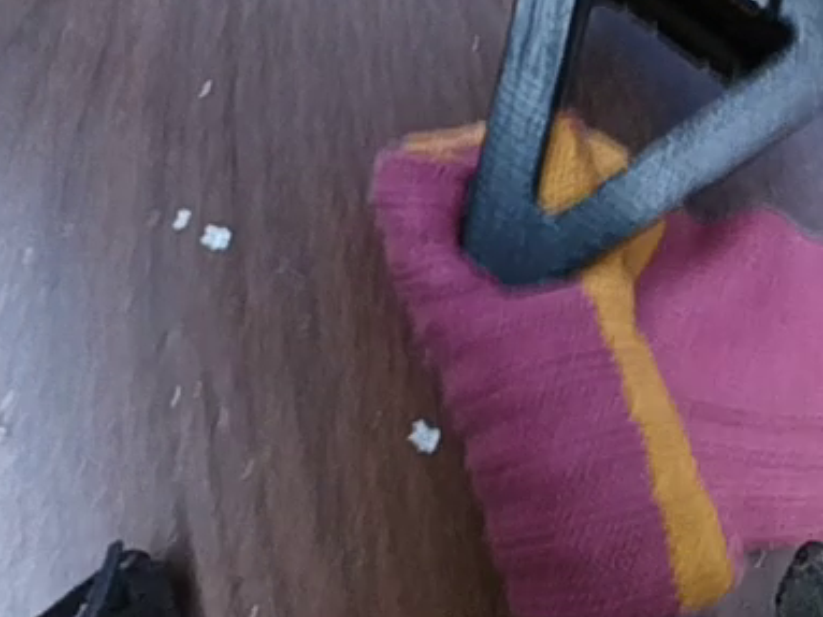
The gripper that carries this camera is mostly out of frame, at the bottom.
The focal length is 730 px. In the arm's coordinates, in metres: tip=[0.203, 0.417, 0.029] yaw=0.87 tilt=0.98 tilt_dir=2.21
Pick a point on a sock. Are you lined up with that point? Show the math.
Sock: at (740, 385)
Where the gripper would land if lowered vertically: (437, 600)
Error right in the image ≈ 0.061 m
Error up in the image ≈ 0.038 m
Image right, in the arm's axes = (cos(yaw), sin(yaw)) = (cos(0.87), sin(0.87)) = (0.645, 0.764)
Image up, in the arm's axes = (-sin(yaw), cos(yaw)) = (-0.764, 0.645)
Move = error right * image right + error up * image up = 0.061 * (0.645, 0.764) + 0.038 * (-0.764, 0.645) = (0.010, 0.071) m
New position = tip + move = (0.203, 0.417) + (0.010, 0.071) = (0.213, 0.488) m
Distance to move = sqrt(0.010^2 + 0.071^2) = 0.072 m
Lined up (within 0.02 m)? 0.072 >= 0.02, so no
